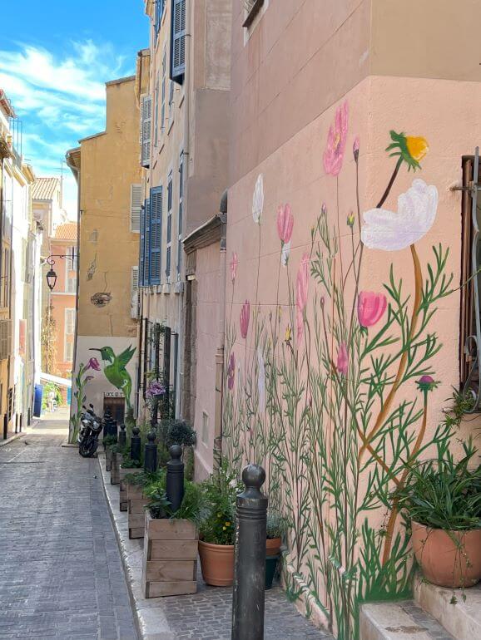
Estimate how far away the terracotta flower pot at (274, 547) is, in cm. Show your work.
Endpoints: (273, 538), (273, 556)
Real size ≈ 13.0 cm
Size in the image = 556 − 538 = 18 px
Focal length ≈ 800 px
Depth = focal length × real size / size in the image = 800 × 13.0 / 18 = 577.8 cm
